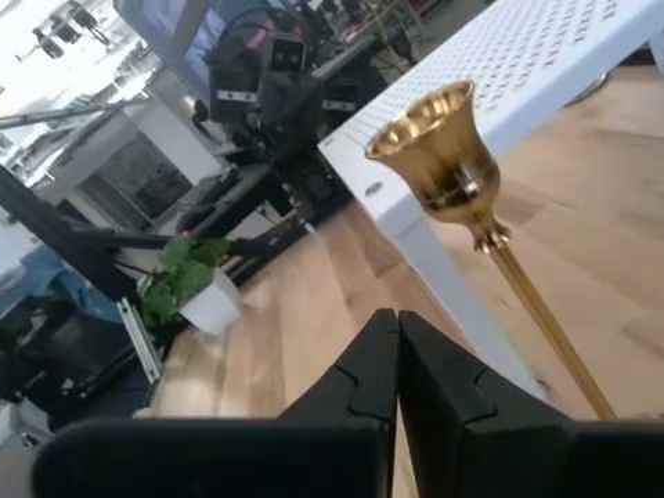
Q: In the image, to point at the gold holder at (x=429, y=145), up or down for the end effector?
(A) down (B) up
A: (B) up
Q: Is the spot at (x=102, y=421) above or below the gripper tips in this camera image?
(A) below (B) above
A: (A) below
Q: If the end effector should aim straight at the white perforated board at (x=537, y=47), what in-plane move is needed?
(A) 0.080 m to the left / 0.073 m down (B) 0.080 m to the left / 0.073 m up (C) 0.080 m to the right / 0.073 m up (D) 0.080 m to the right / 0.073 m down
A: (C) 0.080 m to the right / 0.073 m up
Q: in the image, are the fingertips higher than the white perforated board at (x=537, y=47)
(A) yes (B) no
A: (B) no
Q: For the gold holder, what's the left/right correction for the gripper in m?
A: 0.009 m to the right
